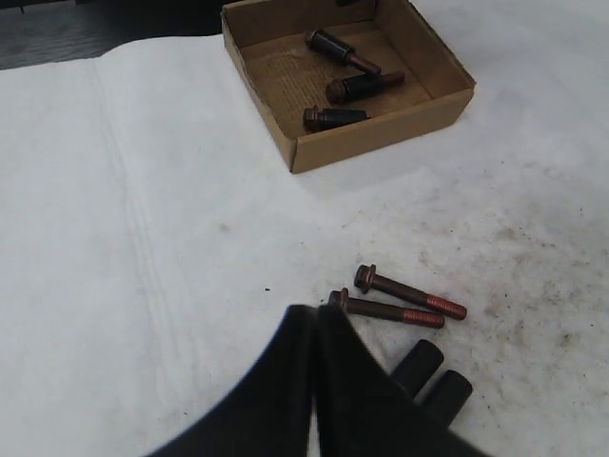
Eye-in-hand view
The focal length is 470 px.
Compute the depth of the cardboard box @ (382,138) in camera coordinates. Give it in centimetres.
36.3 centimetres

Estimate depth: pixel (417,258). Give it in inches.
12.9 inches

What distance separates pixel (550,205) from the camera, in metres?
0.363 metres

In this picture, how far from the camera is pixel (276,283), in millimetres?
307 millimetres

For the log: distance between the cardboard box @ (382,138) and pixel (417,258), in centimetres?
9.8 centimetres

